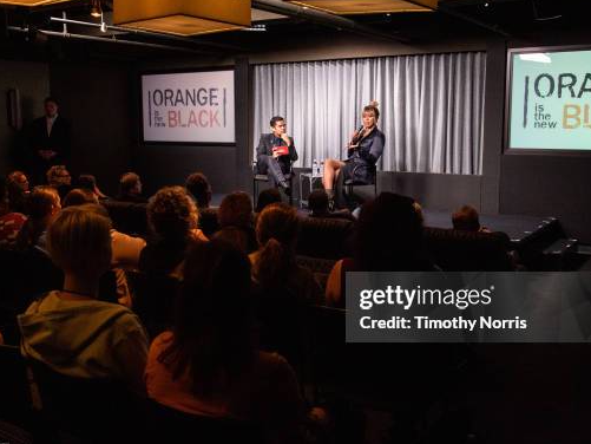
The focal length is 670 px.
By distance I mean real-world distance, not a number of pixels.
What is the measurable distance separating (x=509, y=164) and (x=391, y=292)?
20.6ft

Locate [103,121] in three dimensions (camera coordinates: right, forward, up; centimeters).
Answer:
(-342, 1190, 179)

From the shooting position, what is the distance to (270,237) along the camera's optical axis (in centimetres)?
293

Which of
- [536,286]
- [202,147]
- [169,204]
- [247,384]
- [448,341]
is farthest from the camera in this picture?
[202,147]

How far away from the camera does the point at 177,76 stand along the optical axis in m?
11.4

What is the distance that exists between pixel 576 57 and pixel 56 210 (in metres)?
6.23

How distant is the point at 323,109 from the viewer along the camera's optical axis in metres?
10.1

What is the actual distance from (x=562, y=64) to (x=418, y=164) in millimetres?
2298

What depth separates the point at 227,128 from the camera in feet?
36.3

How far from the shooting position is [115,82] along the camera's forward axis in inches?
472

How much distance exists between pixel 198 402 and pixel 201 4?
11.5 feet

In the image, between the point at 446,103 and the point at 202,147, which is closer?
the point at 446,103

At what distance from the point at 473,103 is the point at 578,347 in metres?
5.02

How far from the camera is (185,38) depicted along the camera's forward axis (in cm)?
964

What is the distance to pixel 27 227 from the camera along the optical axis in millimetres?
3772

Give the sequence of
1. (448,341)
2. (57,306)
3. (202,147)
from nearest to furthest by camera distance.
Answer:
(57,306) < (448,341) < (202,147)

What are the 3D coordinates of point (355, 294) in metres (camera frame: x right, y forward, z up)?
(0.23, 2.62, -0.28)

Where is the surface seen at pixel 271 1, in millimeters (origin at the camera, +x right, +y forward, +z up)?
(-235, 6692, 2183)

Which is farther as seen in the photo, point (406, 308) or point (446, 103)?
point (446, 103)

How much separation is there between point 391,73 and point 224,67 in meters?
2.89

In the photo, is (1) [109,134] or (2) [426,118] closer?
(2) [426,118]

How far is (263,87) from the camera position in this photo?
10.7 metres

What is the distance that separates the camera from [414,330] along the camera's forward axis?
2535mm
